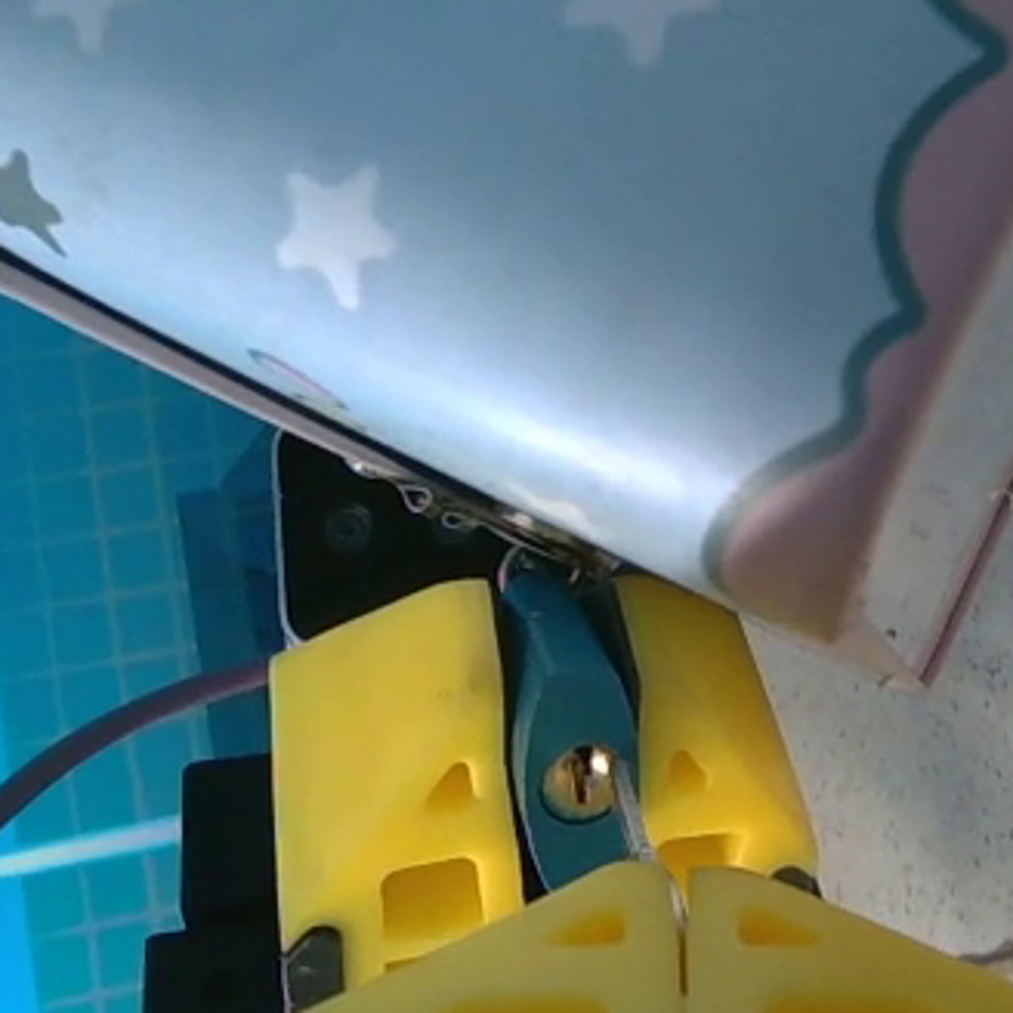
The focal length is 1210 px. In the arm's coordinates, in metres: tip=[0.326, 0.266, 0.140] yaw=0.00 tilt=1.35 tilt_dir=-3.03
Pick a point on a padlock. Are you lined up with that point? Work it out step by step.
Padlock: at (557, 696)
Going straight down, the gripper lands: right of the image
Error right in the image ≈ -0.026 m
Error up in the image ≈ 0.002 m
Image right, in the arm's axes = (cos(yaw), sin(yaw)) = (cos(0.00), sin(0.00)) = (1.000, 0.000)
Image up, in the arm's axes = (-sin(yaw), cos(yaw)) = (0.000, 1.000)
Move = error right × image right + error up × image up = -0.026 × (1.000, 0.000) + 0.002 × (0.000, 1.000) = (-0.026, 0.002) m
New position = tip + move = (0.326, 0.266) + (-0.026, 0.002) = (0.300, 0.268) m
Length of the move = √((-0.026)² + 0.002²) = 0.026 m
Lined up (within 0.02 m)? 0.026 ≥ 0.02, so no
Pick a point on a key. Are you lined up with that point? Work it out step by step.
Key: at (637, 823)
Going straight down, the gripper lands: right of the image
Error right in the image ≈ -0.021 m
Error up in the image ≈ -0.011 m
Image right, in the arm's axes = (cos(yaw), sin(yaw)) = (cos(0.00), sin(0.00)) = (1.000, 0.000)
Image up, in the arm's axes = (-sin(yaw), cos(yaw)) = (0.000, 1.000)
Move = error right × image right + error up × image up = -0.021 × (1.000, 0.000) + (-0.011) × (0.000, 1.000) = (-0.021, -0.011) m
New position = tip + move = (0.326, 0.266) + (-0.021, -0.011) = (0.305, 0.255) m
Length of the move = √((-0.021)² + (-0.011)²) = 0.024 m
Lined up (within 0.02 m)? 0.024 ≥ 0.02, so no
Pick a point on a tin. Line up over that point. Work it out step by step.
Tin: at (603, 38)
Going straight down, the gripper lands: right of the image
Error right in the image ≈ 0.003 m
Error up in the image ≈ 0.067 m
Image right, in the arm's axes = (cos(yaw), sin(yaw)) = (cos(0.00), sin(0.00)) = (1.000, 0.000)
Image up, in the arm's axes = (-sin(yaw), cos(yaw)) = (0.000, 1.000)
Move = error right × image right + error up × image up = 0.003 × (1.000, 0.000) + 0.067 × (0.000, 1.000) = (0.003, 0.067) m
New position = tip + move = (0.326, 0.266) + (0.003, 0.067) = (0.329, 0.333) m
Length of the move = √(0.003² + 0.067²) = 0.067 m
Already lined up (within 0.02 m)? 0.067 ≥ 0.02, so no
